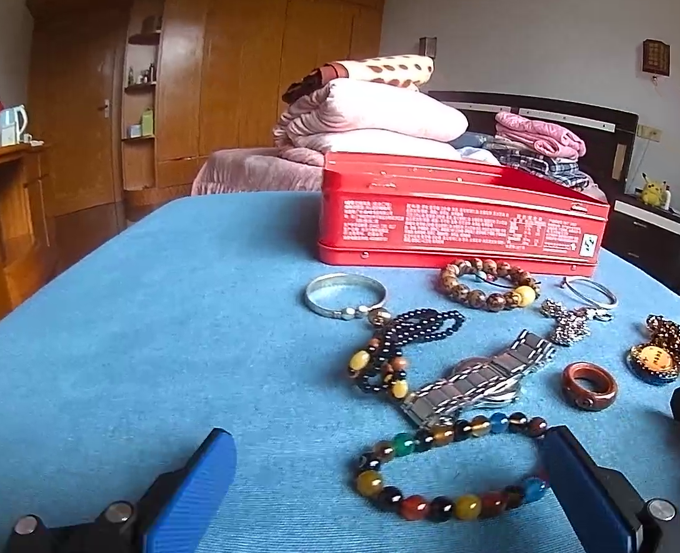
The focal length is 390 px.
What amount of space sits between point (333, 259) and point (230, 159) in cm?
183.1

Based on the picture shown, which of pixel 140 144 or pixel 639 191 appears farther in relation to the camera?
pixel 140 144

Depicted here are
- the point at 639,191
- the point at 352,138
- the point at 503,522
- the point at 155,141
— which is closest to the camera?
the point at 503,522

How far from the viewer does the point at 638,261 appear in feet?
5.57

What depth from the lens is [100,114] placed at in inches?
114.65

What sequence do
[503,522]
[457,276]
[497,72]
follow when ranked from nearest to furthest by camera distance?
1. [503,522]
2. [457,276]
3. [497,72]

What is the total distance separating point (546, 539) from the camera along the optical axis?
81mm

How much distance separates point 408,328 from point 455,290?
0.07m

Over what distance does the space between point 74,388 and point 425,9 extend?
409.5cm

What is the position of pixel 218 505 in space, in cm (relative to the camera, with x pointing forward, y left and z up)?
(8.9, 3.6, -6.1)

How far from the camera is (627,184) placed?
1967 mm

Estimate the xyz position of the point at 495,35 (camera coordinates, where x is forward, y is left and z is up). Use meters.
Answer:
(2.556, -1.193, 2.055)

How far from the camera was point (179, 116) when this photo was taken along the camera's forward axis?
2956 millimetres

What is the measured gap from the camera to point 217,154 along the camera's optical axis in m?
2.12

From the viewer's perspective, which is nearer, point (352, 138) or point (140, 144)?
point (352, 138)

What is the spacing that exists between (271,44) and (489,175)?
136.56 inches

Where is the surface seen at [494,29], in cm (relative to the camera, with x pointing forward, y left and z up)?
(254.7, -118.5, 211.9)

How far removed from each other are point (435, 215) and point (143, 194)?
11.109 feet

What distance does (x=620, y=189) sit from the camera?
1970mm

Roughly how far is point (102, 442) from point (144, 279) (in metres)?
0.16

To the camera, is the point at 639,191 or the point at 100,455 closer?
the point at 100,455

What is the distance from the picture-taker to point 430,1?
3.01 m

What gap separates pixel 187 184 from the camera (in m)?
3.21
